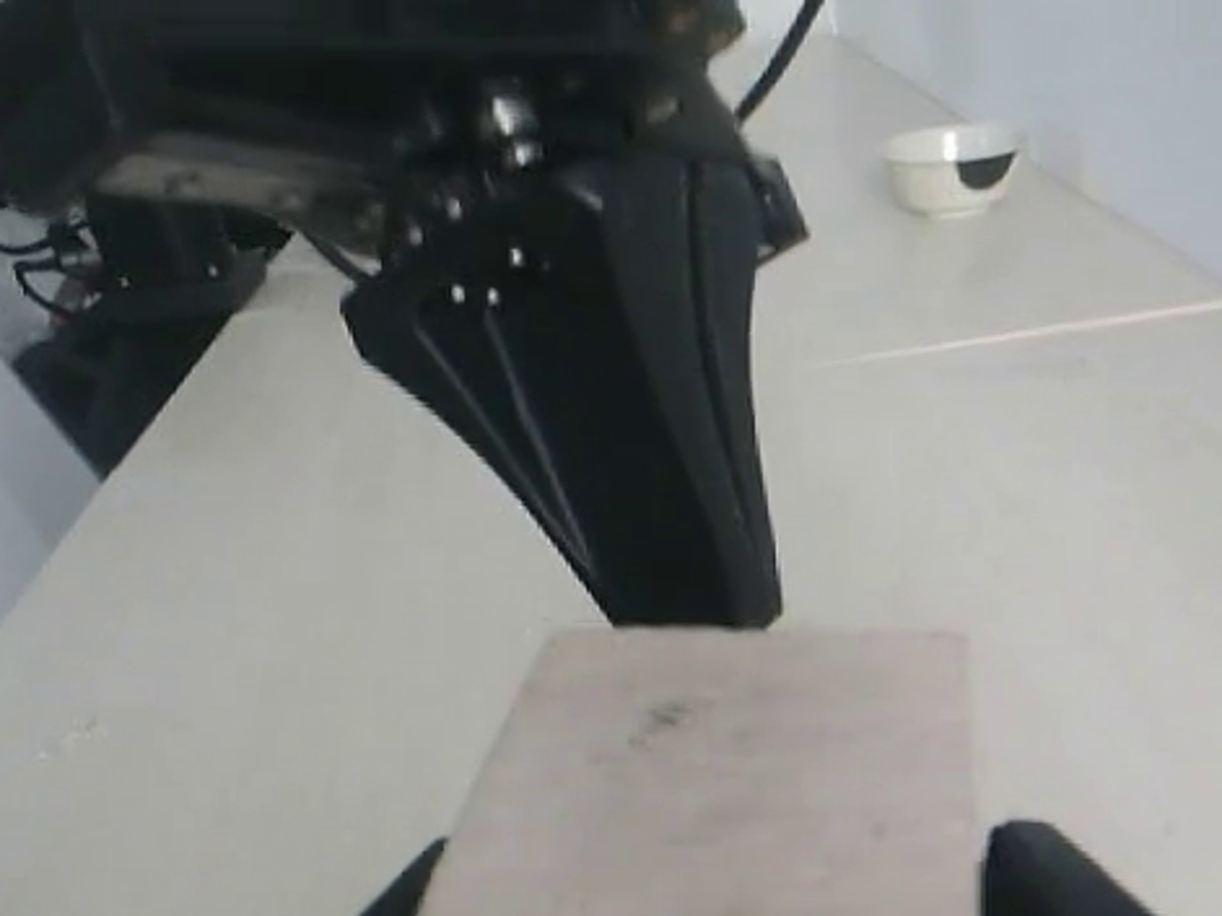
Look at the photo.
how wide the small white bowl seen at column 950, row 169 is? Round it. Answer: 10 centimeters
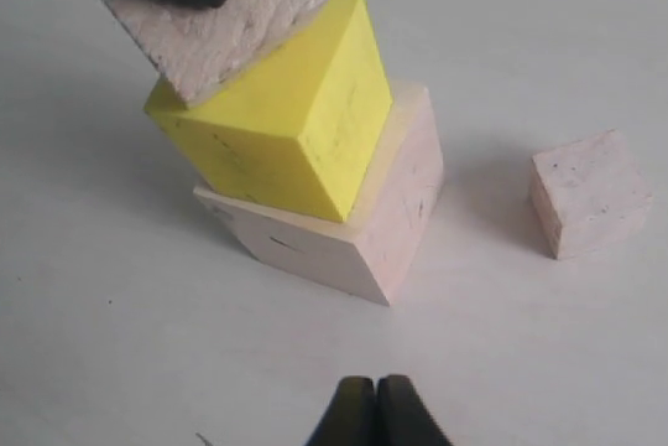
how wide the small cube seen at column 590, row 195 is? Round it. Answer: 5 centimeters
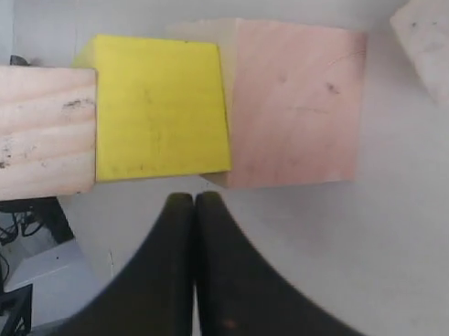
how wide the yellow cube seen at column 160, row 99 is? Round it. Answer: 6 centimeters
